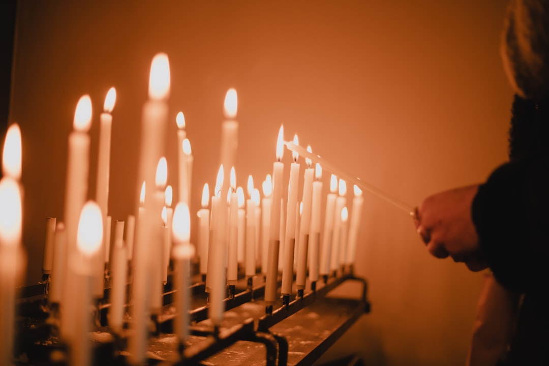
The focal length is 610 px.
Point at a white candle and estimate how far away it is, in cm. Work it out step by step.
Location: (103, 175)
Endpoints: (102, 290), (109, 89)
Span in pixels = √((109 - 102)² + (290 - 89)²) = 201 px
True span ≈ 25.0 cm
Depth = focal length · true span / span in pixels = 610 · 25.0 / 201 = 75.9 cm
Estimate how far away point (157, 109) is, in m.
0.611
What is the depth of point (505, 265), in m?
0.732
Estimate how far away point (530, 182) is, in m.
0.716
